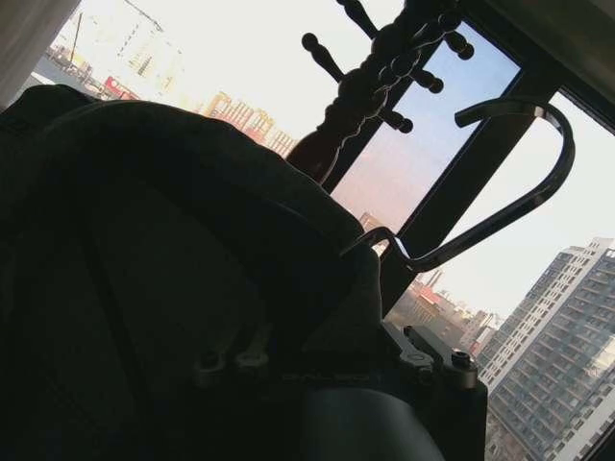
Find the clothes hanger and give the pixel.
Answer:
(506, 213)

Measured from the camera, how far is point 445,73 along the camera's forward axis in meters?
1.266

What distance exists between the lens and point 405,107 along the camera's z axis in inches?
51.17
